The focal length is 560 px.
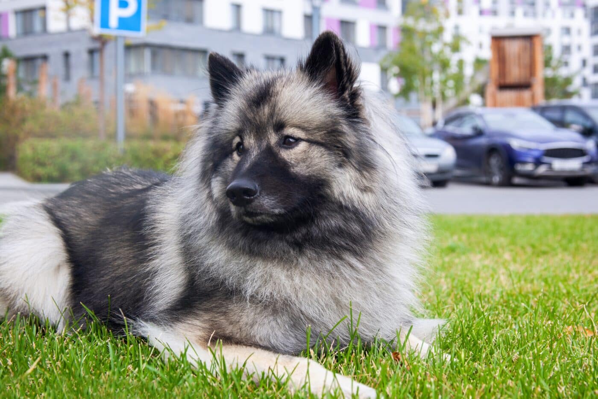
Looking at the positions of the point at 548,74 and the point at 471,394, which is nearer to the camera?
the point at 471,394

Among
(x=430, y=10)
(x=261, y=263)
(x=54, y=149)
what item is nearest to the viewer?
(x=261, y=263)

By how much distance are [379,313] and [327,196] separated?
2.13ft

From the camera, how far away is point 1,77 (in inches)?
1254

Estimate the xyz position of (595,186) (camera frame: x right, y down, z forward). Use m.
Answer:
(7.62, -0.33, 14.48)

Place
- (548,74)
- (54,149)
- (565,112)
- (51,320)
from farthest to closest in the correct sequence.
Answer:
(548,74), (565,112), (54,149), (51,320)

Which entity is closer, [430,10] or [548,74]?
[430,10]

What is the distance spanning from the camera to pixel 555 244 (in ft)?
20.3

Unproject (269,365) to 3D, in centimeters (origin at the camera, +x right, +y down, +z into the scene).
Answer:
(-12, 70, 237)

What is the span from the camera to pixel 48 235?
332 centimetres

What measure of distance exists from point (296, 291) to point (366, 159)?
2.37ft

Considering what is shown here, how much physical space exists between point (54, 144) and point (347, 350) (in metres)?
11.3

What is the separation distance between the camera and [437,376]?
234cm

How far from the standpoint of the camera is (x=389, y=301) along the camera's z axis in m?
2.85

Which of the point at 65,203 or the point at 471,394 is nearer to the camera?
the point at 471,394

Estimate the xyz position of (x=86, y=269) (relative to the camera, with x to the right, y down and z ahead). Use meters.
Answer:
(-1.20, 0.39, 3.18)

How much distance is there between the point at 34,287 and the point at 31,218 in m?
0.44

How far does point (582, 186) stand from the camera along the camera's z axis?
14367 mm

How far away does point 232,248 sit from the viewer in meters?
2.79

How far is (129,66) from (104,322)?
3373 cm

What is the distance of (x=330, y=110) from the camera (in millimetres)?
2799

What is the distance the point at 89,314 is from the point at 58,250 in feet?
1.54

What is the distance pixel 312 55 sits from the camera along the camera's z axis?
9.34 ft
